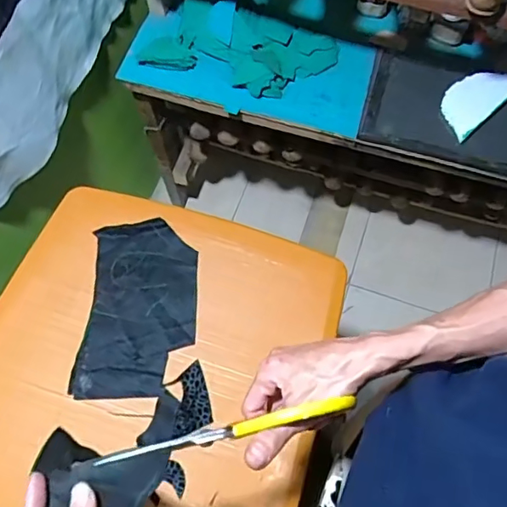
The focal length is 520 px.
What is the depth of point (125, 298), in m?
0.743
